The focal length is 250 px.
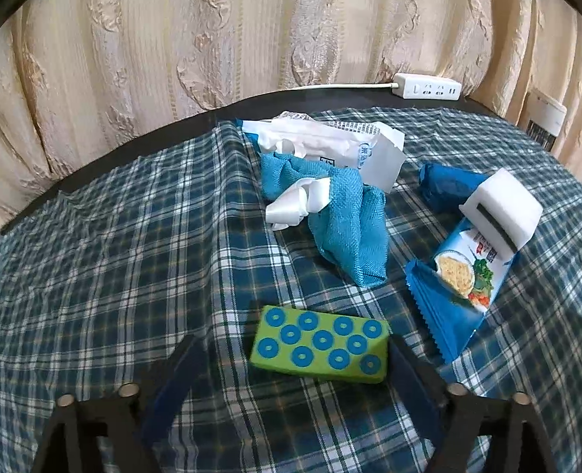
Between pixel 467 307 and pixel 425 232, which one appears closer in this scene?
pixel 467 307

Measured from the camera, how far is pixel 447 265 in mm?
114

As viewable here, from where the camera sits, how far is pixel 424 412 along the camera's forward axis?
58mm

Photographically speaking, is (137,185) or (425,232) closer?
(425,232)

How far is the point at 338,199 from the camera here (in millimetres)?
108

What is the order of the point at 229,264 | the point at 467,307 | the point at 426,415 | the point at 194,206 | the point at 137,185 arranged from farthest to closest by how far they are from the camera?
the point at 137,185, the point at 194,206, the point at 229,264, the point at 467,307, the point at 426,415

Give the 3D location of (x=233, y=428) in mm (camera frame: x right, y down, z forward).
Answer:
(-26, 83, 85)

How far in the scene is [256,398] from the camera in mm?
94

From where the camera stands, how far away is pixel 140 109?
0.300m

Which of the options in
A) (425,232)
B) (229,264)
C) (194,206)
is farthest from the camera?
(194,206)

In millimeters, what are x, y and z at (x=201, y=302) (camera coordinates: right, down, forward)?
(-52, 37, 135)

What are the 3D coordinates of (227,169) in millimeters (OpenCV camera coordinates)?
(-54, -59, 209)

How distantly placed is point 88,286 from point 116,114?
279 millimetres

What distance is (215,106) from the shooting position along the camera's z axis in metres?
0.351

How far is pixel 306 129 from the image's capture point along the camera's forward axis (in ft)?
0.613

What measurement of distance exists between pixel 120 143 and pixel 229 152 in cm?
24.6

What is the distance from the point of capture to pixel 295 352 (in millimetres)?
101

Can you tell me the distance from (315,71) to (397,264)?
0.352 m

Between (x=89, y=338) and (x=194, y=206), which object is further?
(x=194, y=206)

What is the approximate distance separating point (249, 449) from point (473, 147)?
37.5 cm

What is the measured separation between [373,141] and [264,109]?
0.713 feet

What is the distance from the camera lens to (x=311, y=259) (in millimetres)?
149

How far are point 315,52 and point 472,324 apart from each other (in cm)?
40.3
